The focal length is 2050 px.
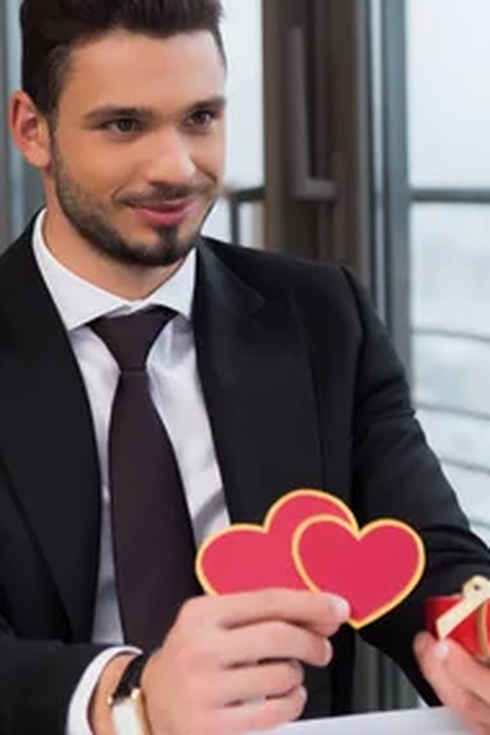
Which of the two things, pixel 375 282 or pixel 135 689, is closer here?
pixel 135 689

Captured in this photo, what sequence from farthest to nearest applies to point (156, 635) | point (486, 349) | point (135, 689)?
1. point (486, 349)
2. point (156, 635)
3. point (135, 689)

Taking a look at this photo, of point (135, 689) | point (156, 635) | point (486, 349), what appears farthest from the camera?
point (486, 349)

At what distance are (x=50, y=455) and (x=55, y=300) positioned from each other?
17cm

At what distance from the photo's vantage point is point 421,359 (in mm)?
3530

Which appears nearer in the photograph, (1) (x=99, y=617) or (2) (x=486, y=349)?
(1) (x=99, y=617)

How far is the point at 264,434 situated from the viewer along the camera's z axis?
194cm

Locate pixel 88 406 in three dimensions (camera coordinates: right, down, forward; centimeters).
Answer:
(-14, 3, 187)

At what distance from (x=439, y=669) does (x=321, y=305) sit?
71 cm

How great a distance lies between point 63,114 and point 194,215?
17cm

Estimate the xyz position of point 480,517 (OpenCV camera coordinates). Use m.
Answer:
(0.42, 0.27, 3.69)

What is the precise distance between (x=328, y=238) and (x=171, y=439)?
1657mm

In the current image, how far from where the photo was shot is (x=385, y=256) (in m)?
3.47

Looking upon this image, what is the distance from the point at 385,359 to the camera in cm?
208

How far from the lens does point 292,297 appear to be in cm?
207

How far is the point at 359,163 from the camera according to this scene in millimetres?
3436

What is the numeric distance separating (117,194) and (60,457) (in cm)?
27

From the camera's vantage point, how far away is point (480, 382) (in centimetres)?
348

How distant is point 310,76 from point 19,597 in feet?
6.15

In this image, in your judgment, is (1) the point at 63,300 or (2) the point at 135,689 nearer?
(2) the point at 135,689

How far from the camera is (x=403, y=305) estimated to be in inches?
137

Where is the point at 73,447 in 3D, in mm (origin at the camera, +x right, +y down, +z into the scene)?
(-154, 72, 1856)

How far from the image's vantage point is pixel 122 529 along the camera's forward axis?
6.03 feet
